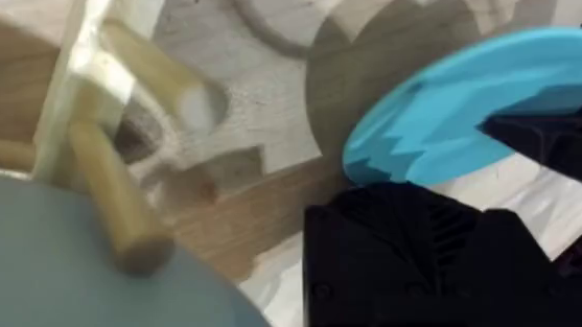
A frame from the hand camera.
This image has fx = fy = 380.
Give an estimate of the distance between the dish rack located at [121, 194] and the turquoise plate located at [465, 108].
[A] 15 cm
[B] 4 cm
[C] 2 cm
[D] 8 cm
A

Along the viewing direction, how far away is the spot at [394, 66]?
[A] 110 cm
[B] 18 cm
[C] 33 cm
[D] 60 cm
B

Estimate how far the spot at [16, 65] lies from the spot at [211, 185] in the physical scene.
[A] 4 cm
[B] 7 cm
B

